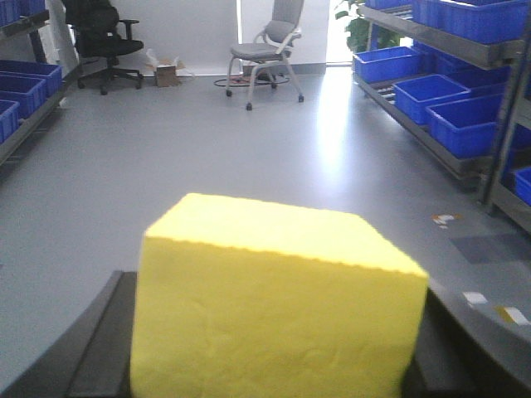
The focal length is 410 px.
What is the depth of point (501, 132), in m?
1.84
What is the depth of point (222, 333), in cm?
7.8
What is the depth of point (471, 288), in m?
1.59
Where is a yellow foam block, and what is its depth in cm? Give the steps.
Position in the image: (274, 290)
Edges: (136, 292), (421, 318)
Span in the image = sqrt((421 - 136)^2 + (318 - 292)^2) = 286 px
True span: about 5.5 cm
Depth = focal length * true span / span in the image = 410 * 5.5 / 286 = 7.9 cm
